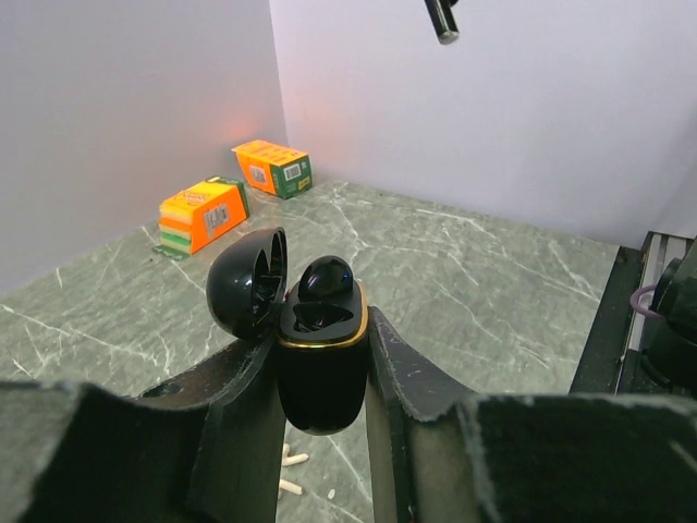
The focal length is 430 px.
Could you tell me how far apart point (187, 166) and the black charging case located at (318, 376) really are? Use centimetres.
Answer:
77.9 cm.
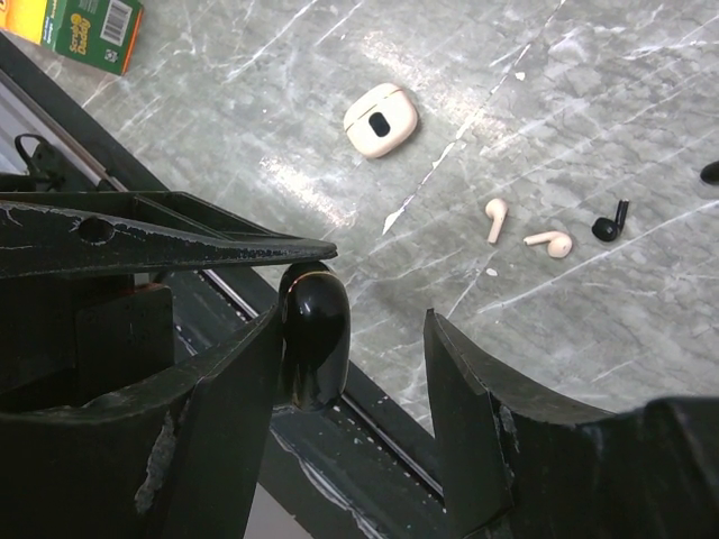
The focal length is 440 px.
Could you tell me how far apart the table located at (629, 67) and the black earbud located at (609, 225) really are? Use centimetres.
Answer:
10.5 cm.
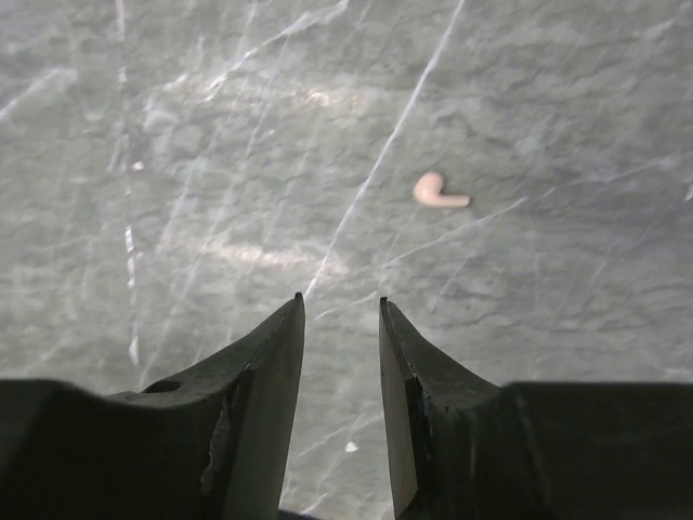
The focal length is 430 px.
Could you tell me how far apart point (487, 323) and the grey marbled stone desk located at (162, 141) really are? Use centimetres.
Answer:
23.7 cm.
